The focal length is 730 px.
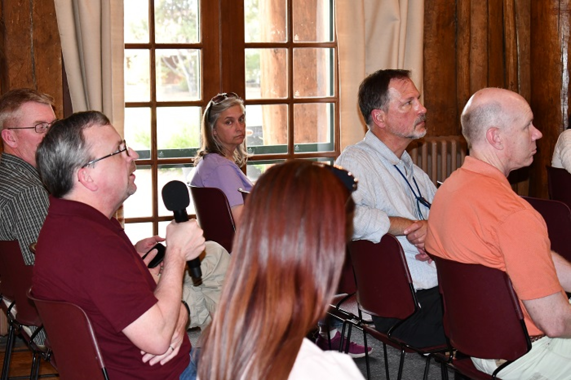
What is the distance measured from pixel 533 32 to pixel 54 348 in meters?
5.05

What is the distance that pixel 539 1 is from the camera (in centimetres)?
588

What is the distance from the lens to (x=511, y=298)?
2.39m

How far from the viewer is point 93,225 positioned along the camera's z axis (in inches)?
85.7

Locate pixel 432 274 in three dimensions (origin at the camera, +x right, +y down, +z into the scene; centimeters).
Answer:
(68, 39, 337)

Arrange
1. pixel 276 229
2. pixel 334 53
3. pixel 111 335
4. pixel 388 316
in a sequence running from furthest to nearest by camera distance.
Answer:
pixel 334 53
pixel 388 316
pixel 111 335
pixel 276 229

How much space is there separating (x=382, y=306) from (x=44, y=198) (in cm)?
159

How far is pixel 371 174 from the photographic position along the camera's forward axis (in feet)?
12.0

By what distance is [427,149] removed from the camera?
5848 millimetres

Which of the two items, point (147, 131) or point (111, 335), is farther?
point (147, 131)

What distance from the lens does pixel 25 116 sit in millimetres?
3643

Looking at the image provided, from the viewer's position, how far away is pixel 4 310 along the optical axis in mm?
3543

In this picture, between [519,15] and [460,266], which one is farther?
[519,15]

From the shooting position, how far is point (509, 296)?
2.39m

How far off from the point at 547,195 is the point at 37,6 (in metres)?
4.20

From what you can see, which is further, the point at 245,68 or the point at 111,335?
the point at 245,68

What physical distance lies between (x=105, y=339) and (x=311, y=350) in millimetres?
1010

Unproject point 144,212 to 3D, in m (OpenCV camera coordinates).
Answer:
(-1.02, 0.17, 5.26)

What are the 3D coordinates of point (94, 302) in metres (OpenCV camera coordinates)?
(-0.54, 0.32, 2.06)

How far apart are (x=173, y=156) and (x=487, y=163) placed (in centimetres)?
303

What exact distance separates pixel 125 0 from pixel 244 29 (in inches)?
35.3

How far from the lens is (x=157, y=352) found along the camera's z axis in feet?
7.00

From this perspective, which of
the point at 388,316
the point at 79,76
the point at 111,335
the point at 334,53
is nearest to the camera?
the point at 111,335
